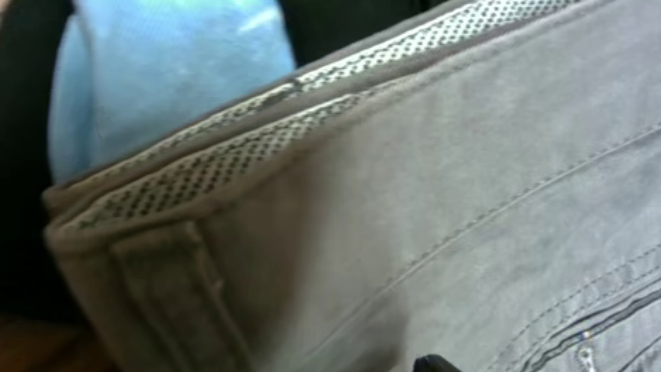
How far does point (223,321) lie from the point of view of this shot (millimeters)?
approximately 71 mm
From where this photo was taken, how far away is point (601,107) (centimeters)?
approximately 11.4 cm
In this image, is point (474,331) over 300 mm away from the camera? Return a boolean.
false
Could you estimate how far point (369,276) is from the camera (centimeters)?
approximately 8.9 cm
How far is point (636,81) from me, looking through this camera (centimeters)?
approximately 11.6 cm
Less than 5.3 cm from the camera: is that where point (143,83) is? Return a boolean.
false
